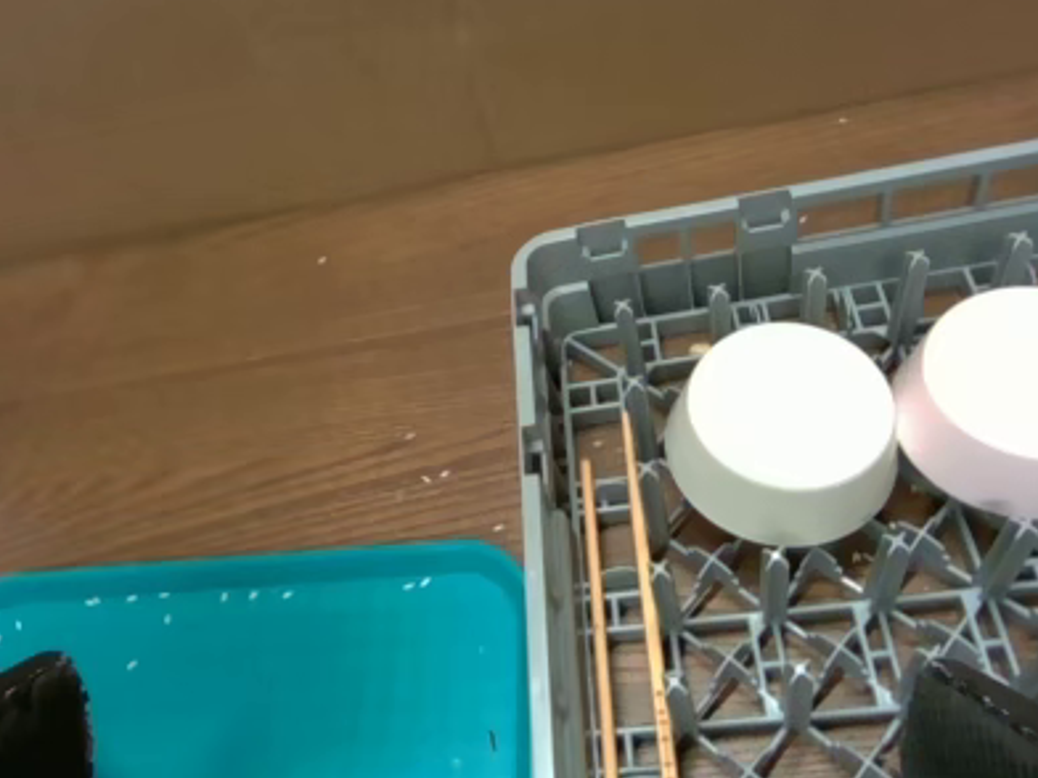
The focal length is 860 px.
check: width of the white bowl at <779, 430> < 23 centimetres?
yes

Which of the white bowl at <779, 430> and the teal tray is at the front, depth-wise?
the white bowl

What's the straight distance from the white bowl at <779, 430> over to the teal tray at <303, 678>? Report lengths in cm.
30.6 centimetres

